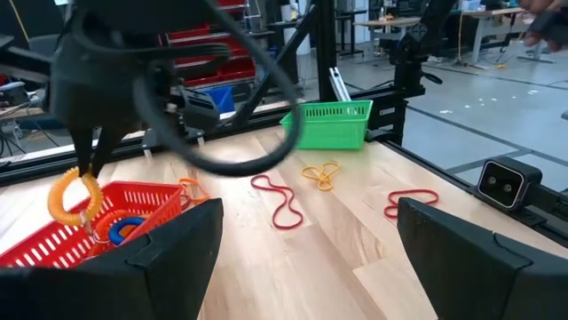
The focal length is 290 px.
- What is the depth value of the surface at (415, 172)? Use a full sentence.
- The image puts the surface at (415, 172) at a depth of 414 mm.
- Work out how far the surface at (202, 244) is from the surface at (195, 125). Use a full sentence.
- The estimated distance from the surface at (195, 125) to the surface at (202, 244) is 174 mm.
- Determine whether the surface at (202, 244) is located at a distance greater than 190 mm from the camera.
- Nope
- How far from the surface at (522, 102) is the surface at (487, 164)? Use a full sentence.
- In the real scene, the surface at (487, 164) and the surface at (522, 102) are separated by 3408 mm, point to point.
- Range to the surface at (195, 125)? Use a full sentence.
- The z-distance from the camera to the surface at (195, 125) is 242 mm.
- Can you tell how far the surface at (495, 241) is from the camera? Use a full sentence.
- From where the picture was taken, the surface at (495, 241) is about 70 mm away.
- I want to know how far the surface at (522, 102) is from the camera. Use a full sentence.
- The depth of the surface at (522, 102) is 2885 mm.
